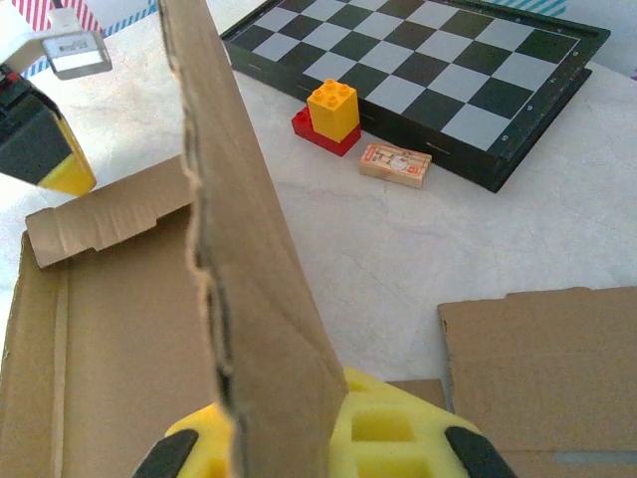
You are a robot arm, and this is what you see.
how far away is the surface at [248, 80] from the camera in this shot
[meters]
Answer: 0.474
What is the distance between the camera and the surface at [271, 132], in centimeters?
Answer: 41.8
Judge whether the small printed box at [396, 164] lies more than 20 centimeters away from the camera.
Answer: Yes.
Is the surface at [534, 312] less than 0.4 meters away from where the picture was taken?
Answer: Yes.
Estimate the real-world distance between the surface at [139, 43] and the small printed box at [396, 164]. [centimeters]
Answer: 45.5
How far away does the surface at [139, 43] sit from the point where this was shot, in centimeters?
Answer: 56.8
